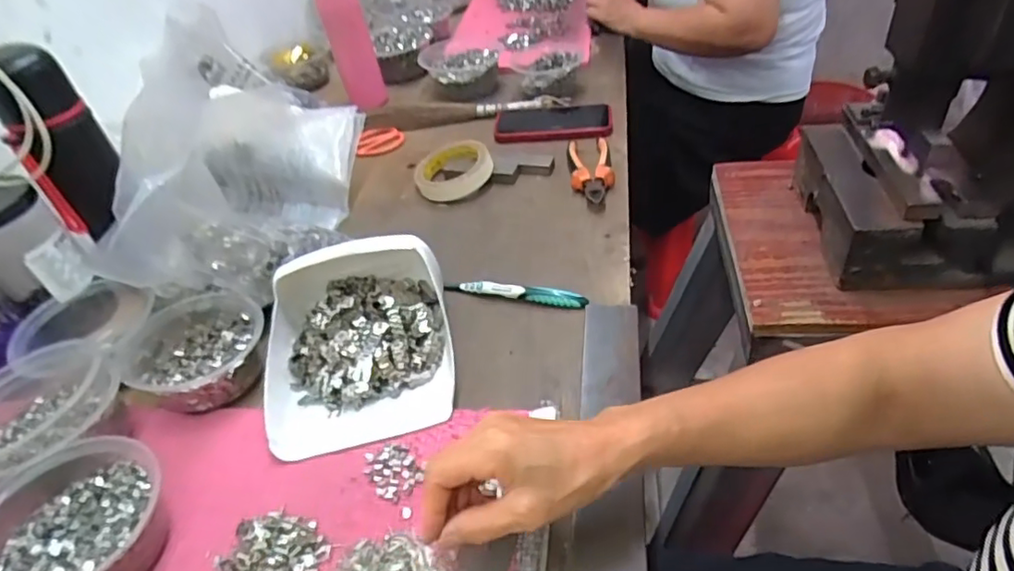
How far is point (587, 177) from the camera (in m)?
0.73
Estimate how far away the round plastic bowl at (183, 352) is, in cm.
52.8
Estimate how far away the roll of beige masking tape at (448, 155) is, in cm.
75.5
